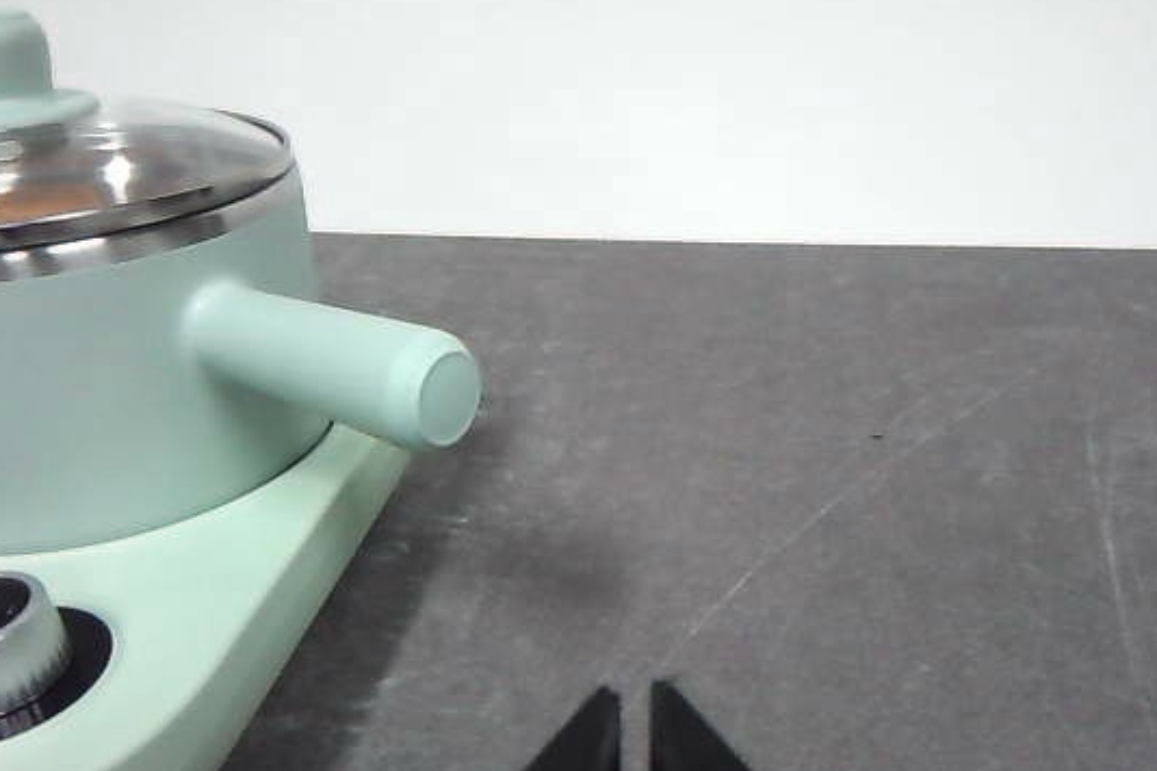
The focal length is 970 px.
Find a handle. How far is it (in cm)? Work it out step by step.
Position in the image: (399, 380)
Endpoints: (316, 410), (348, 313)
Size in pixels = √((348 − 316)² + (410 − 313)²) = 102 px
Actual size ≈ 2.7 cm
Depth = focal length × actual size ÷ size in pixels = 970 × 2.7 ÷ 102 = 25.7 cm
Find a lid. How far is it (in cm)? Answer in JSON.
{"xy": [33, 163], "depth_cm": 26.4}
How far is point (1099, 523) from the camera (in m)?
0.396
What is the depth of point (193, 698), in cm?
23.5
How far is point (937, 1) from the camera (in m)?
0.622
